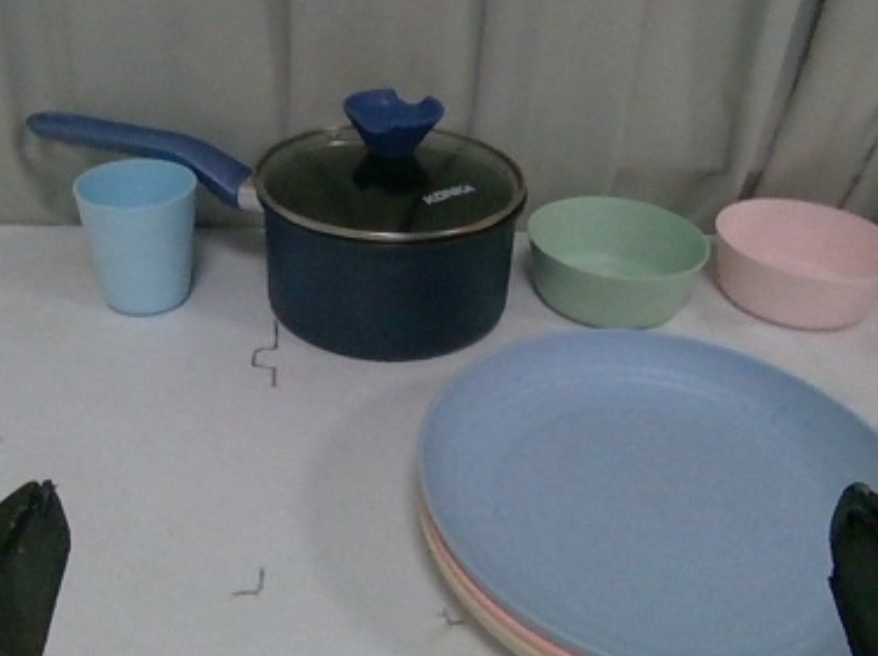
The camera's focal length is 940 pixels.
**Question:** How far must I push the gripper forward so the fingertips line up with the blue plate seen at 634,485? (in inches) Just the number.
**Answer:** 10.9

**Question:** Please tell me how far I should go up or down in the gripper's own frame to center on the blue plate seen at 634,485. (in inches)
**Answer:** 9.6 down

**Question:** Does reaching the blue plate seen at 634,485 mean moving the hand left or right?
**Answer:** right

